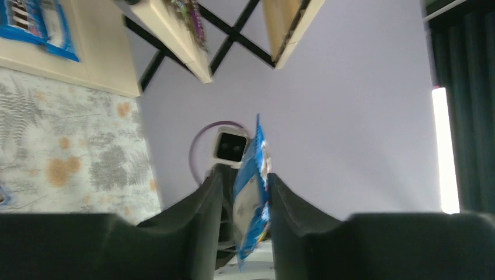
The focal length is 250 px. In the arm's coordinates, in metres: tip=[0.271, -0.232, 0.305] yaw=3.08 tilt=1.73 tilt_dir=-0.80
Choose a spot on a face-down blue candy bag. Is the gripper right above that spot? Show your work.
Face-down blue candy bag: pixel (260, 161)
Spot straight below the gripper: left of the picture
Gap right in the picture: about -0.004 m
Gap up in the picture: about 0.006 m
Picture right, in the arm's axes = (cos(yaw), sin(yaw)) = (cos(3.08), sin(3.08)) = (-0.998, 0.062)
Picture up, in the arm's axes = (-sin(yaw), cos(yaw)) = (-0.062, -0.998)
Move = gap right * picture right + gap up * picture up = -0.004 * (-0.998, 0.062) + 0.006 * (-0.062, -0.998) = (0.004, -0.006) m
Goal = tip + move = (0.271, -0.232) + (0.004, -0.006) = (0.275, -0.238) m
Distance to move = sqrt(0.004^2 + (-0.006)^2) = 0.007 m
Lined up (within 0.02 m)? 0.007 < 0.02, so yes
